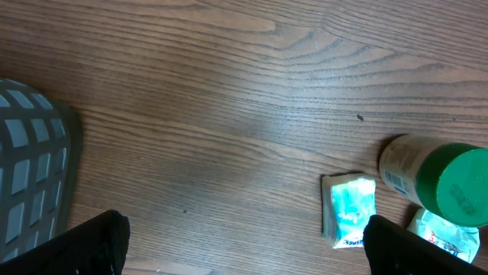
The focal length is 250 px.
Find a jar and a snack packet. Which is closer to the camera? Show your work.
Jar: at (432, 167), depth: about 20.1 cm
Snack packet: at (348, 189), depth: about 24.9 cm
Depths: 20.1 < 24.9
Answer: jar
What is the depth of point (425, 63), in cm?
26.2
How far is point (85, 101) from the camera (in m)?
0.26
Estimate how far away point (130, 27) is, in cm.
24.9
